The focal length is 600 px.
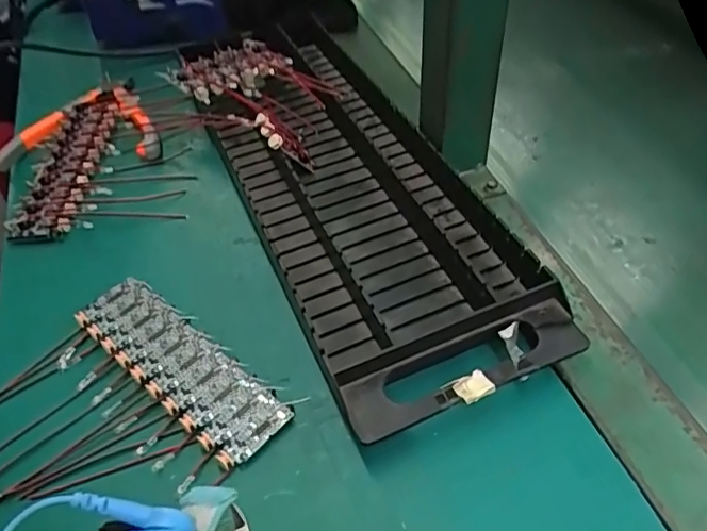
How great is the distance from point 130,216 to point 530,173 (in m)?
0.304

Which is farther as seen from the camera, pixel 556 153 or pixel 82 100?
pixel 82 100

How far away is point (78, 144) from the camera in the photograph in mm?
513

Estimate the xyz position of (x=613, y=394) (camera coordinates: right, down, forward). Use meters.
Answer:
(0.137, 0.068, 0.314)

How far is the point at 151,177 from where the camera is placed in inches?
18.91

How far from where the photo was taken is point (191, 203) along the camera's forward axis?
458 millimetres

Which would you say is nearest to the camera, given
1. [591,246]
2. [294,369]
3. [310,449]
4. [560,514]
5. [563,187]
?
[560,514]

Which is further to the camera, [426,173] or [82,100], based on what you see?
[82,100]

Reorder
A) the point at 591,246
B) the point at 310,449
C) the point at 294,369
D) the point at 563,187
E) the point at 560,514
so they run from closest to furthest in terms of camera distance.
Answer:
1. the point at 560,514
2. the point at 310,449
3. the point at 294,369
4. the point at 591,246
5. the point at 563,187

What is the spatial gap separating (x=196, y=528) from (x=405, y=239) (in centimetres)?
23.9

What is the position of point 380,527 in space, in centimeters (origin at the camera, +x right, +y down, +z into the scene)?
(1.2, 11.9, 27.1)

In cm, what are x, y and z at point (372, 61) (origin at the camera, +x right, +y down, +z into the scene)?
(1.8, -19.9, 58.5)

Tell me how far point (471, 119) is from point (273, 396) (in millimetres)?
225

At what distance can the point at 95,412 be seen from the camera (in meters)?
0.340

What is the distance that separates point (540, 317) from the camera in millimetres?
328

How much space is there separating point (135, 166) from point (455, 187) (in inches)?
10.22

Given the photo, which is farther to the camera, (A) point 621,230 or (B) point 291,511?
(A) point 621,230

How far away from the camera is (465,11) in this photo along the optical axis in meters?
0.347

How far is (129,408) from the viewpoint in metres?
0.336

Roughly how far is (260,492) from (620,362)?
20.4cm

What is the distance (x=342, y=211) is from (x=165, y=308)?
135 mm

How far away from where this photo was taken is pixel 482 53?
1.223 feet

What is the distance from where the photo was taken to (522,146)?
0.479 meters
